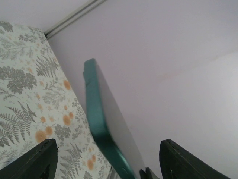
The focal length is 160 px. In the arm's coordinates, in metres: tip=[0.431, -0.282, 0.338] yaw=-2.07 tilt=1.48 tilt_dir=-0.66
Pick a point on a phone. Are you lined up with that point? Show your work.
Phone: at (96, 123)
Going straight down, the gripper lands at: (109, 147)
Gap right in the picture ≈ -0.030 m
Gap up in the picture ≈ -0.011 m (as if seen from straight overhead; perspective puts the point's pixel above the landing spot)
Picture right, in the arm's axes = (cos(yaw), sin(yaw)) = (cos(-2.07), sin(-2.07)) = (-0.479, -0.878)
Picture up, in the arm's axes = (-sin(yaw), cos(yaw)) = (0.878, -0.479)
Move = gap right × picture right + gap up × picture up = -0.030 × (-0.479, -0.878) + (-0.011) × (0.878, -0.479) = (0.005, 0.032) m
Goal = tip + move = (0.431, -0.282) + (0.005, 0.032) = (0.436, -0.250) m
Distance to move = √(0.005² + 0.032²) = 0.032 m
Lined up (within 0.02 m)? 0.032 ≥ 0.02, so no
